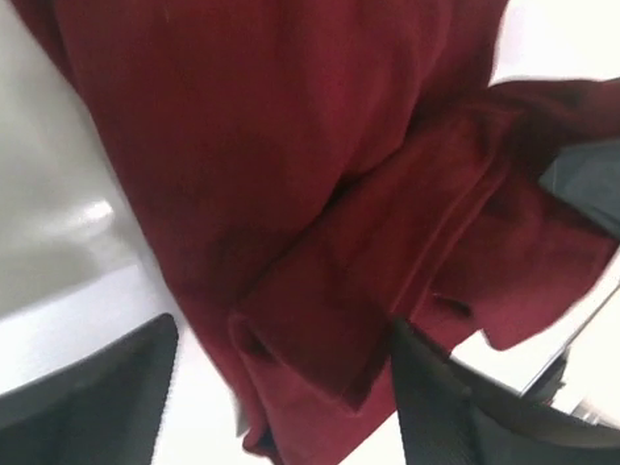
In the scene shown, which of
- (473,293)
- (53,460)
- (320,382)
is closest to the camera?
(53,460)

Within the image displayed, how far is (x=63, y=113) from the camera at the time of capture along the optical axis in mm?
129

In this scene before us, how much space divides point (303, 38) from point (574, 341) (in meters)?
0.640

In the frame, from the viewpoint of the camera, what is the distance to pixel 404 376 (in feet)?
0.403

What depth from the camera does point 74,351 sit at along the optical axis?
0.510ft

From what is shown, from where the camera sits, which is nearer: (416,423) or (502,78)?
(416,423)

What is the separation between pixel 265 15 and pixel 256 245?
6.6 cm

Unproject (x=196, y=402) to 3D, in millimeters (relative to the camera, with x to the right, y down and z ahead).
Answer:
(-46, 68, 203)

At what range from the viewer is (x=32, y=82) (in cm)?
12.2

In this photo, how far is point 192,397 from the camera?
201mm

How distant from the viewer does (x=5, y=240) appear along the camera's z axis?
130mm

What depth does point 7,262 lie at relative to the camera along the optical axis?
13.2 cm

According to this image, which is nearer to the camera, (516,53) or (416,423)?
(416,423)

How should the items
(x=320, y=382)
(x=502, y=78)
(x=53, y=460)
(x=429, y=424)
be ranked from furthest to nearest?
(x=502, y=78), (x=320, y=382), (x=429, y=424), (x=53, y=460)

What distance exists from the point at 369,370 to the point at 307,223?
0.051m

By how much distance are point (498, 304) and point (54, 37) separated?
5.95 inches

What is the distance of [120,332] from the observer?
0.541ft

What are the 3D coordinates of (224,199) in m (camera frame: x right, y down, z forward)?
(-0.025, -0.009, 0.153)

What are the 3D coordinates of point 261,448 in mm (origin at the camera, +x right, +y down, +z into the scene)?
(-21, 92, 215)

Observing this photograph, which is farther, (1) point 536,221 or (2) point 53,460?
(1) point 536,221

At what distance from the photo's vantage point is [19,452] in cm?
6.4

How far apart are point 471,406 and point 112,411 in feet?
0.215

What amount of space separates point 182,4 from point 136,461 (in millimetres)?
105
